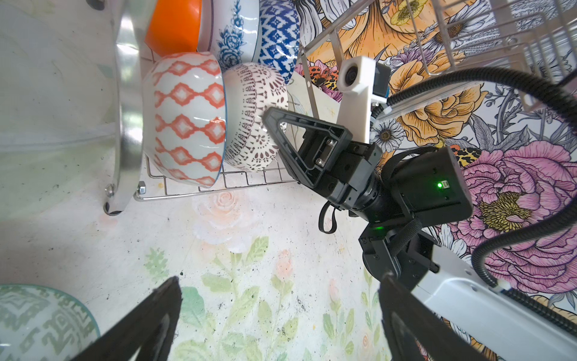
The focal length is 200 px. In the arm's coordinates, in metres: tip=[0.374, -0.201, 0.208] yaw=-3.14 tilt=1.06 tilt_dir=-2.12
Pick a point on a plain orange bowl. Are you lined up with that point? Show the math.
Plain orange bowl: at (175, 21)
Going straight down, the gripper lands at: (157, 273)
Gap right in the image ≈ -0.057 m, ignoring height (the point only appears right of the landing spot because of the viewpoint)
Gap up in the image ≈ 0.192 m
Image right, in the arm's axes = (cos(yaw), sin(yaw)) = (cos(-3.14), sin(-3.14)) = (-1.000, -0.002)
Image up, in the arm's axes = (-sin(yaw), cos(yaw)) = (0.002, -1.000)
Move = gap right × image right + gap up × image up = -0.057 × (-1.000, -0.002) + 0.192 × (0.002, -1.000) = (0.057, -0.192) m
Goal = tip + move = (0.374, -0.201) + (0.057, -0.192) = (0.431, -0.393) m
Length of the move = √(0.057² + (-0.192)²) = 0.200 m
Lined up (within 0.02 m)? 0.200 ≥ 0.02, so no
